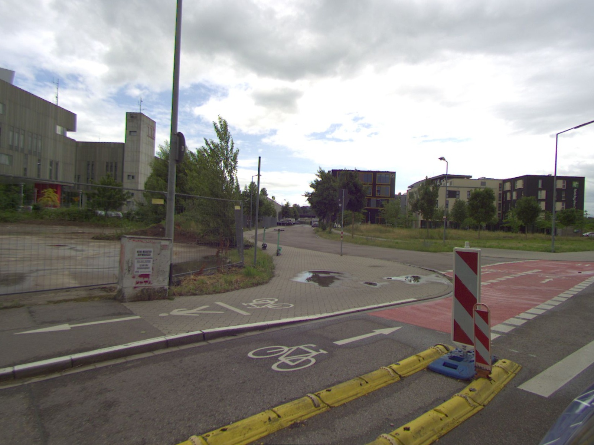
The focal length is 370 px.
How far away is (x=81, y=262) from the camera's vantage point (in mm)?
10838

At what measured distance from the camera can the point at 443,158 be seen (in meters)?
31.9

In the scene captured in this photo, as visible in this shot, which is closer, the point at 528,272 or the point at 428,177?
the point at 528,272

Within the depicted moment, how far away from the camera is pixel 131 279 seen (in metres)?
6.21

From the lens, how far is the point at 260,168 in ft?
34.7

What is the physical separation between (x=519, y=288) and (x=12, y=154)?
83.3m

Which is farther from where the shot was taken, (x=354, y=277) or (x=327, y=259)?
(x=327, y=259)

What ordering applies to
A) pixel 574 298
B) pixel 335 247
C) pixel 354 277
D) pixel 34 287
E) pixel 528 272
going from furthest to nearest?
pixel 335 247 > pixel 528 272 > pixel 354 277 > pixel 574 298 > pixel 34 287

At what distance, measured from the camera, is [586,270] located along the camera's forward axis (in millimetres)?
15222

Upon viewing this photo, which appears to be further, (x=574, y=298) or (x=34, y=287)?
(x=574, y=298)

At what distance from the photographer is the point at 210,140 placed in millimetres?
19222

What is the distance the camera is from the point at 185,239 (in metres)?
21.1

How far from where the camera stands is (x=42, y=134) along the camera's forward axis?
2944 inches

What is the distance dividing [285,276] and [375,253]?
36.7ft

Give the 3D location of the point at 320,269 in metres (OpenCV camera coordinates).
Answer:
(0.80, 1.50, 12.27)

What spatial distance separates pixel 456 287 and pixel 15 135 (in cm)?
8343

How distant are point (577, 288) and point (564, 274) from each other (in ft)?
12.5

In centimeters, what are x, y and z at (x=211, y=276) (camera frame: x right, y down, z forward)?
(-215, 130, 915)

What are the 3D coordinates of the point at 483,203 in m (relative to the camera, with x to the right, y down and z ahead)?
(25.39, -2.50, 50.74)

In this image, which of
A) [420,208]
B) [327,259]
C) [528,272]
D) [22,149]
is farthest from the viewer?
[22,149]

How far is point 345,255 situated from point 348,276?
24.5ft

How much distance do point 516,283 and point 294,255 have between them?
887 centimetres

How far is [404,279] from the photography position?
36.0 feet
